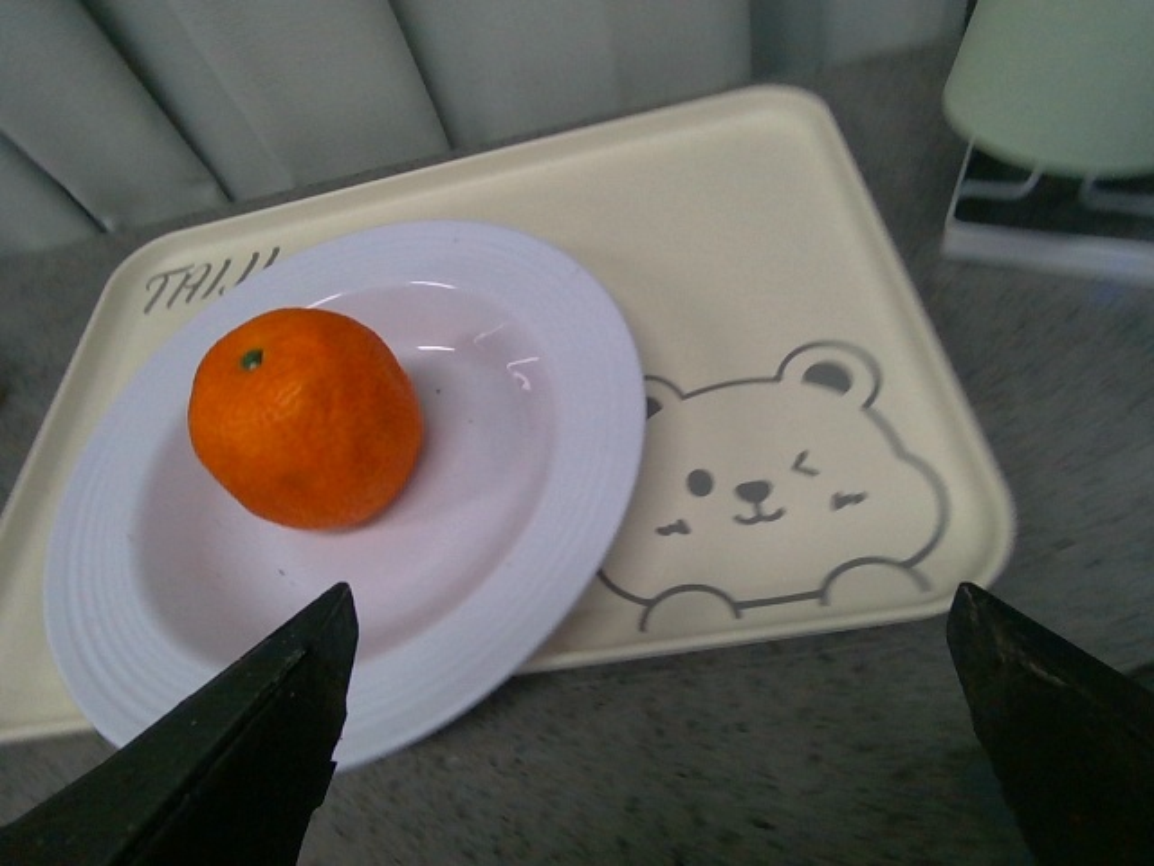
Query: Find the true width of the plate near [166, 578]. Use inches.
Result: approximately 8.5 inches
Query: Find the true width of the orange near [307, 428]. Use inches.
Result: approximately 3.0 inches
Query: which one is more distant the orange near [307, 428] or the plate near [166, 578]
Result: the plate
